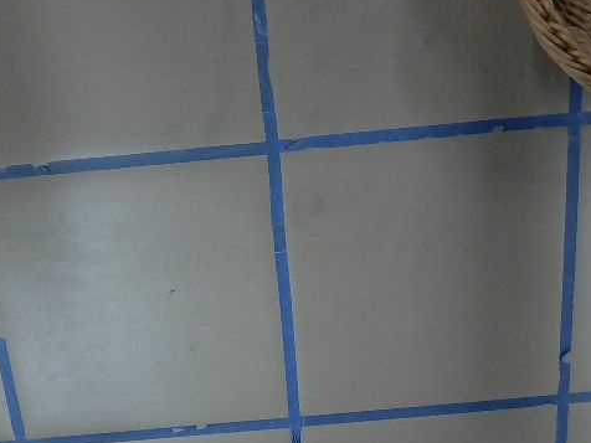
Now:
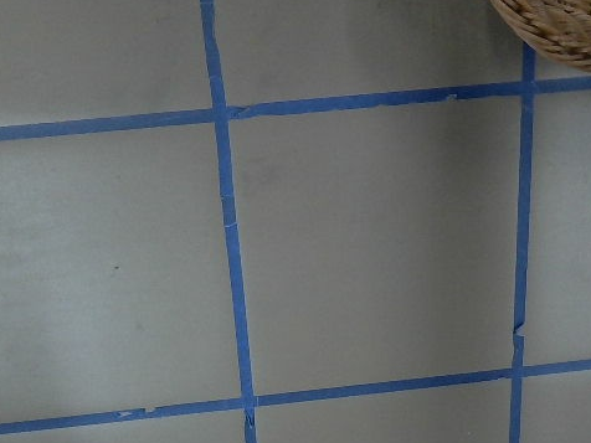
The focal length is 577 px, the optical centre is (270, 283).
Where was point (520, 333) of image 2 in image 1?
[567, 360]
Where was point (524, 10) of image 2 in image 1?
[571, 48]
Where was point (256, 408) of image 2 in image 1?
[302, 428]
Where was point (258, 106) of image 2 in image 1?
[309, 139]
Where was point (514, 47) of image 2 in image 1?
[561, 82]
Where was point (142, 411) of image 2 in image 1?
[193, 428]
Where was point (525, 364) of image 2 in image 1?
[572, 390]
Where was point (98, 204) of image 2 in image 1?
[157, 231]
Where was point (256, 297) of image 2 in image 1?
[304, 320]
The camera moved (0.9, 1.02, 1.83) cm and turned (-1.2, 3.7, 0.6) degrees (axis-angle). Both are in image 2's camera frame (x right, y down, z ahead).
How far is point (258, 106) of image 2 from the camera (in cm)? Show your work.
Match in image 1: (309, 139)
Lens distortion: small
Without the rotation = (309, 139) rotated by (1.2, -3.7, -0.6) degrees = (270, 126)
Parallax in y = 126 - 106 = 20 px
Pixels from centre = 126 - 283 = -157 px
Depth = (focal length · move down - pixels from centre · move ahead) / parallax = (577 · 1.02 - (-157) · 1.83) / 20 = (588.54 - (-287.31)) / 20 = 875.85 / 20 = 43.8 cm
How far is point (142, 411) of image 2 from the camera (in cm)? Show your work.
Match in image 1: (193, 428)
Lens distortion: small
Without the rotation = (193, 428) rotated by (1.2, -3.7, -0.6) degrees = (157, 418)
Parallax in x = 157 - 142 = 15 px
Pixels from centre = 157 - 270 = -113 px
Depth = (focal length · move right - pixels from centre · move ahead) / parallax = (577 · 0.9 - (-113) · 1.83) / 15 = (519.3 - (-206.79)) / 15 = 726.09 / 15 = 48.4 cm
